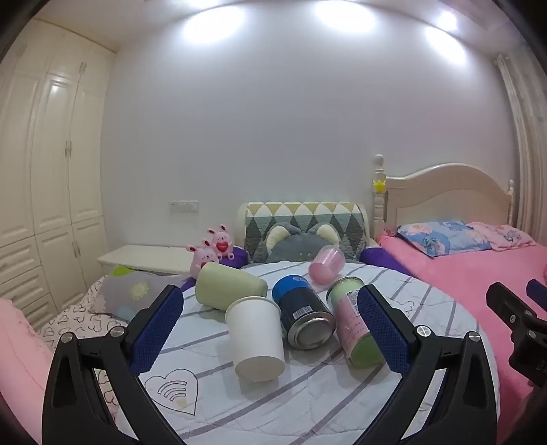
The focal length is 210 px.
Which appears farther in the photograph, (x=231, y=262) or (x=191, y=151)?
(x=191, y=151)

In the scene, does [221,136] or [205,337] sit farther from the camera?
[221,136]

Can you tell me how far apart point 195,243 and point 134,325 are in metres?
1.44

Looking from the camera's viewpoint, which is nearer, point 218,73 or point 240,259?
point 240,259

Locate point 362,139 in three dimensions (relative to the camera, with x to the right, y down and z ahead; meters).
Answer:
(0.579, -0.531, 1.138)

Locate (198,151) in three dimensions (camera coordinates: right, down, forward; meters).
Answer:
(-0.463, -0.488, 1.281)

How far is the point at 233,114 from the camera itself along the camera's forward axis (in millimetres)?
1199

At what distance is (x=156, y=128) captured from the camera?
50.25 inches

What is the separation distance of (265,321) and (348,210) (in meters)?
1.03

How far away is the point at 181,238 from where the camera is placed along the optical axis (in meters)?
1.44

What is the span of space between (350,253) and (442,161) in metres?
1.02

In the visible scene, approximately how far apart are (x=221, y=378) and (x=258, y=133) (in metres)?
1.26

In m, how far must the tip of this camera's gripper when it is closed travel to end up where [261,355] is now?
0.10

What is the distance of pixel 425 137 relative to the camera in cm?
106.3

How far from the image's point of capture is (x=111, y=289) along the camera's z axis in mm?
885

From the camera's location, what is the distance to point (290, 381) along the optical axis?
184 millimetres

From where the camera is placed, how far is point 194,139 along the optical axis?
1.26 metres

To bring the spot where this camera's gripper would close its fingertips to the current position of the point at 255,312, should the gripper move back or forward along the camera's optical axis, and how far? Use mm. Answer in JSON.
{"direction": "forward", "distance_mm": 96}

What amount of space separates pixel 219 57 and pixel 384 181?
1388 mm

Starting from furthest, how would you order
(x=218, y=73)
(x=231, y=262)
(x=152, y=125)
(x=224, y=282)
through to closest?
1. (x=152, y=125)
2. (x=218, y=73)
3. (x=231, y=262)
4. (x=224, y=282)

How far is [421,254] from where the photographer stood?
2.767 ft

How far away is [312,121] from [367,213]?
0.66 meters

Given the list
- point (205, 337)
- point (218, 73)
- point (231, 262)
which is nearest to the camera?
point (205, 337)

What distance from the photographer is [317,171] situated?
1.22 metres

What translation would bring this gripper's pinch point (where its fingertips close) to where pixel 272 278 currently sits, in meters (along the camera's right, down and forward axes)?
(0.008, 0.079, 0.313)

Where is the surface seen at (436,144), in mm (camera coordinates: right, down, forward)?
(1188, -567, 1059)

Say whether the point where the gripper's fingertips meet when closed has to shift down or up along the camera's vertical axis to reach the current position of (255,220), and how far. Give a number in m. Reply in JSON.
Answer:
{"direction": "up", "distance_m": 0.057}
